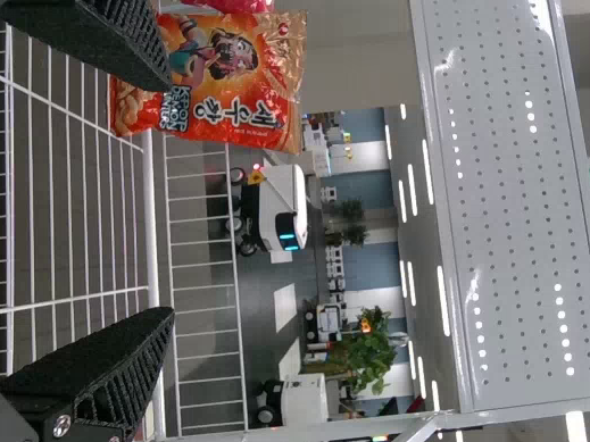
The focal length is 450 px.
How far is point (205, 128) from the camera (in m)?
0.491
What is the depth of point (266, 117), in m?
0.502
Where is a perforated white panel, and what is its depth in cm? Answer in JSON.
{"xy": [509, 190], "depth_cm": 53.3}
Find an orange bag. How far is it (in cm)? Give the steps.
Location: (235, 85)
Endpoints: (204, 139), (210, 15)
Size in pixels = √((210 − 204)² + (139 − 15)²) = 124 px
True size ≈ 13.9 cm
Depth = focal length × true size ÷ size in pixels = 450 × 13.9 ÷ 124 = 50.4 cm
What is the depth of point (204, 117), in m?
0.487
